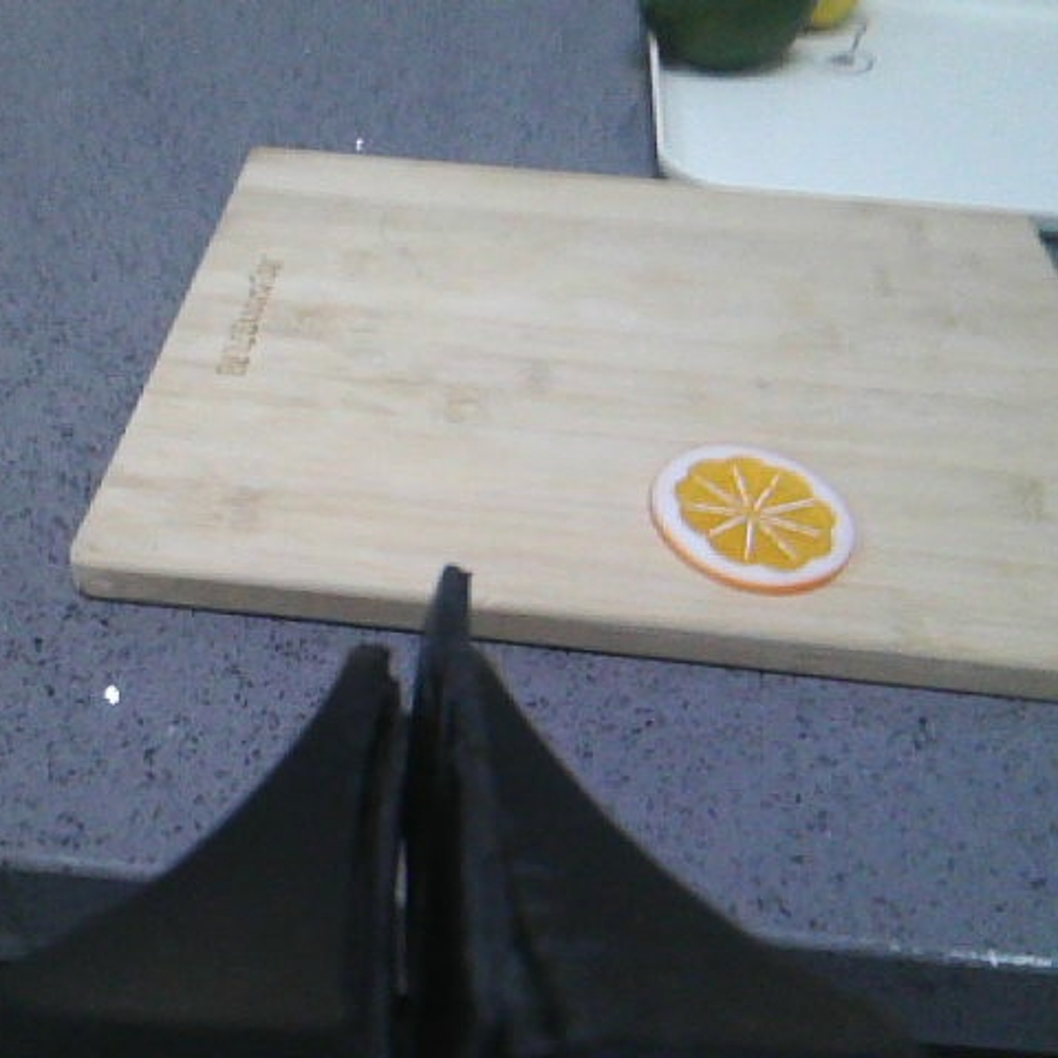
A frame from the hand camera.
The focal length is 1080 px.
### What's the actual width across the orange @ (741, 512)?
5.8 cm

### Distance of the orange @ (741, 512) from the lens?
31.8 cm

